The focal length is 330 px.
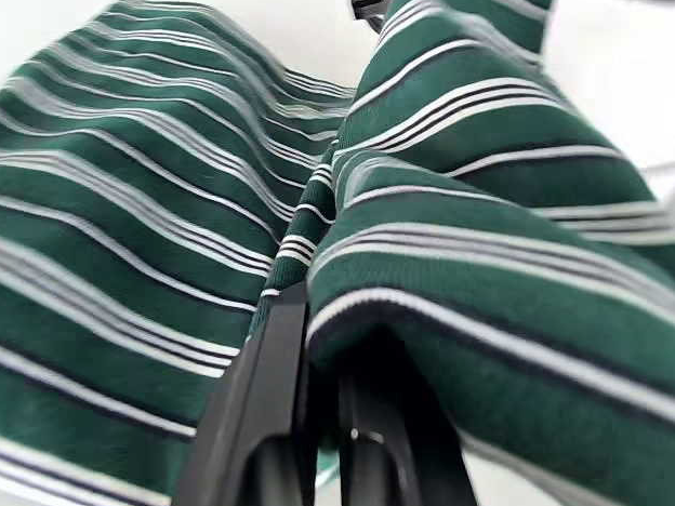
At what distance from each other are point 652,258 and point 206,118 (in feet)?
0.558

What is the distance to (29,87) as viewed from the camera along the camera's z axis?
14.8 centimetres

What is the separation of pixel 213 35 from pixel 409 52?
5.80 inches

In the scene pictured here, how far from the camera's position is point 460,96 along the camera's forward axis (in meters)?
0.097

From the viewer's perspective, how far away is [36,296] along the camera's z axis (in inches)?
3.75

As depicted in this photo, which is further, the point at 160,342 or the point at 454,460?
the point at 160,342

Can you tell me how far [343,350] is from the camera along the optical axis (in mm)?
60

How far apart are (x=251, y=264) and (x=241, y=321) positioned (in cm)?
2.3

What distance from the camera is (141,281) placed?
0.108 metres

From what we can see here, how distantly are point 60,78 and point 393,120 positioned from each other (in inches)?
6.40

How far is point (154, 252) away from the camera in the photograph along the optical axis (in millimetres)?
114

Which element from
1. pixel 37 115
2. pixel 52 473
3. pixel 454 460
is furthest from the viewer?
pixel 37 115

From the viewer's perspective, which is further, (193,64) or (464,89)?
(193,64)

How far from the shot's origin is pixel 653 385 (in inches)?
1.96

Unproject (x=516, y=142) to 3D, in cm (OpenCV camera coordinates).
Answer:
(4.7, -2.9, 8.8)

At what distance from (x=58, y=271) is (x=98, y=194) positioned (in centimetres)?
3.0

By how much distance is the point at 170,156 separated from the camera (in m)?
0.136

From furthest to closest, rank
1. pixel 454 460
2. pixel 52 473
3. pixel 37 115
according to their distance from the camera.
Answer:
pixel 37 115
pixel 52 473
pixel 454 460

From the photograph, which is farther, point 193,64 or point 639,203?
point 193,64

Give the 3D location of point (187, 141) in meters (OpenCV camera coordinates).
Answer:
(-0.064, -0.048, 0.143)

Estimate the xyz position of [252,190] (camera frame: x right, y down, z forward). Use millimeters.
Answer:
(-36, -26, 142)

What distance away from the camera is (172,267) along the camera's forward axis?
11.5cm

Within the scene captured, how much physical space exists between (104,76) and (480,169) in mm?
186
